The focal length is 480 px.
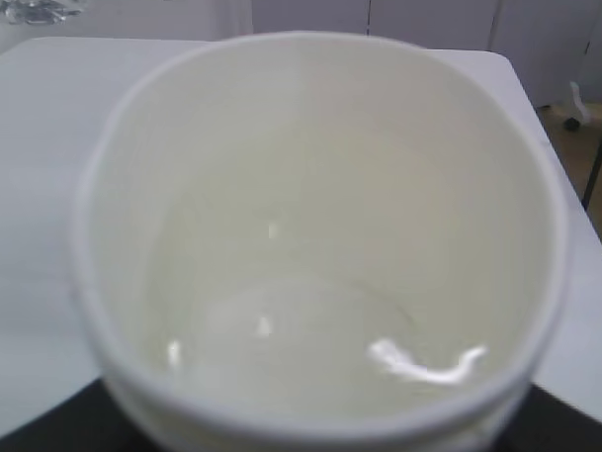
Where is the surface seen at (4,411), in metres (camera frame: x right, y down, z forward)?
(-0.134, 0.084, 0.225)

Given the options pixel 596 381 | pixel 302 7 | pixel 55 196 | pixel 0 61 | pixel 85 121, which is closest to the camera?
pixel 596 381

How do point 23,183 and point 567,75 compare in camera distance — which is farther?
point 567,75

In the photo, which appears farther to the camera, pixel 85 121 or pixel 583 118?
pixel 583 118

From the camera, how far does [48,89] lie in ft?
1.60

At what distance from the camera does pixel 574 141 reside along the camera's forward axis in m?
1.48

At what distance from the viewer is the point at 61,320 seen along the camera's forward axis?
0.866 ft

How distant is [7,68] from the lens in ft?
1.75

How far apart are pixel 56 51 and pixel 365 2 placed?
0.90 m

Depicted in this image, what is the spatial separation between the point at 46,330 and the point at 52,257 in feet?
0.19

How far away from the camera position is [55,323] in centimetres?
26.2

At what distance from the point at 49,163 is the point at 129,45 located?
0.848 ft

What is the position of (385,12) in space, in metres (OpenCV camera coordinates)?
(0.217, -0.551, 1.241)

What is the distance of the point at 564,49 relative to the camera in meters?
1.36

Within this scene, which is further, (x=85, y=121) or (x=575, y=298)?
(x=85, y=121)

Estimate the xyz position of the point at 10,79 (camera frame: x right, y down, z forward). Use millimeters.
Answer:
(-306, -154, 510)

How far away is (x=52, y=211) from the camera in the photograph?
13.24 inches

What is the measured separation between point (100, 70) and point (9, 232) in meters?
0.27

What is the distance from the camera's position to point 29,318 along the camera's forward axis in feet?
0.87

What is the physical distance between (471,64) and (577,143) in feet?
3.83

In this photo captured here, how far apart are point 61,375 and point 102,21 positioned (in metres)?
0.57

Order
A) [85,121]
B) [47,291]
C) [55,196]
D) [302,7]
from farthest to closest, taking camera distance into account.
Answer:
[302,7], [85,121], [55,196], [47,291]

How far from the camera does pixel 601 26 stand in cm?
132.2
